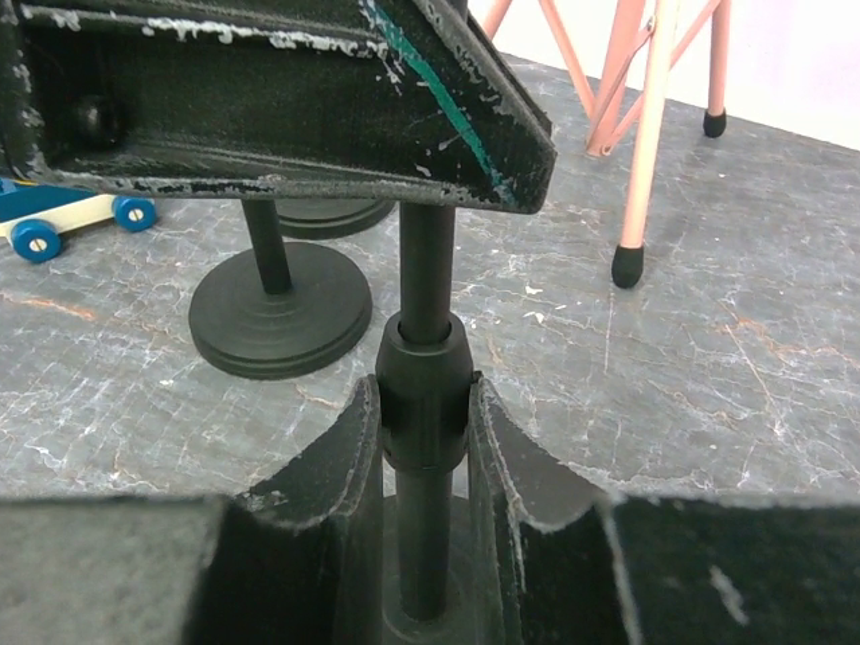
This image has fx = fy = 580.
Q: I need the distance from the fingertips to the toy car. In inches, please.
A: Estimated at 14.4 inches.
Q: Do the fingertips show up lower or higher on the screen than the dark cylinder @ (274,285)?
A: In the image, the fingertips appear lower than the dark cylinder @ (274,285).
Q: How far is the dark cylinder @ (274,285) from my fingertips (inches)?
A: Looks like 8.5 inches.
